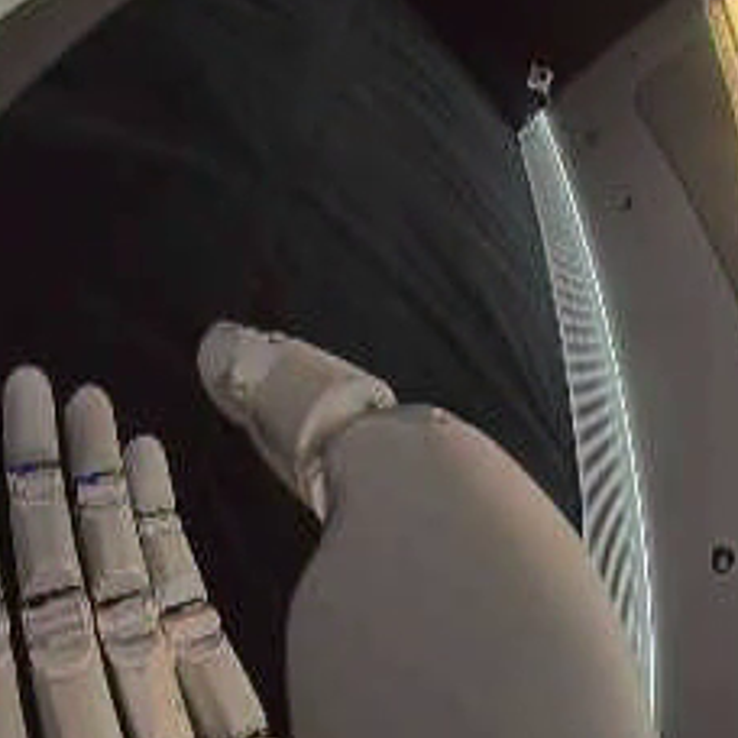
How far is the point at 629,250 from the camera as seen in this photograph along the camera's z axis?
207.6cm

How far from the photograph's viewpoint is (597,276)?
217.5 cm

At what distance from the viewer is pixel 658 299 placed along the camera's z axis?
186.1cm

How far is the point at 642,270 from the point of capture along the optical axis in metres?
1.981

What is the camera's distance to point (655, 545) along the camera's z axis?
58.10 inches

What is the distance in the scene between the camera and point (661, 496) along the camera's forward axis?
60.33 inches
